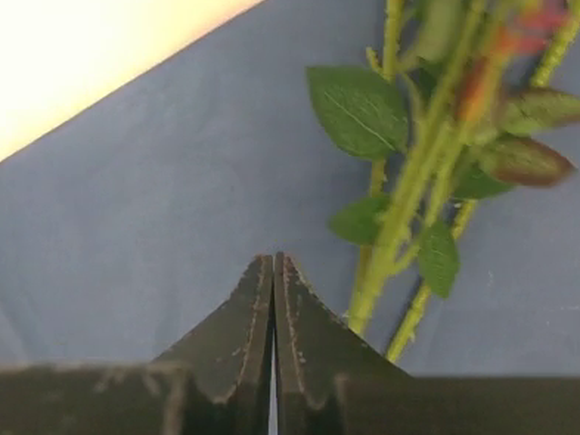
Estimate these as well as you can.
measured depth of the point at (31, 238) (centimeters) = 26
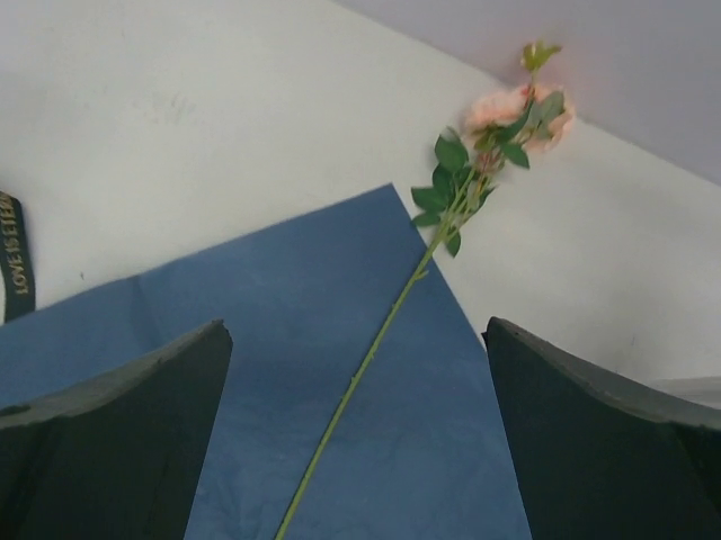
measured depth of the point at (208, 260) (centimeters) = 42
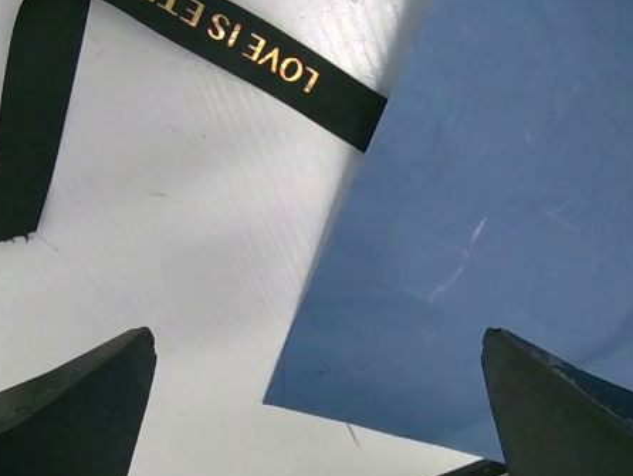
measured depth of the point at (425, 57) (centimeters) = 23
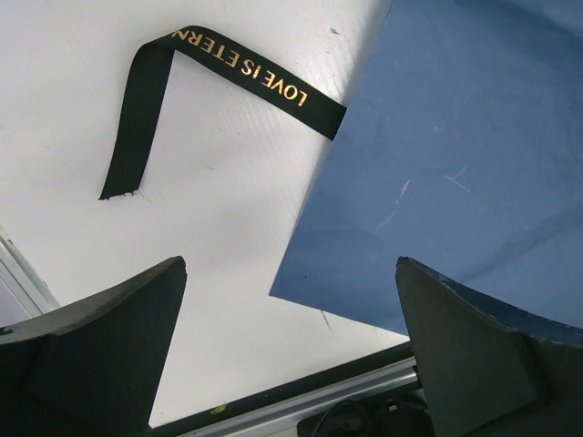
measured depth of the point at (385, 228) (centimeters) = 29
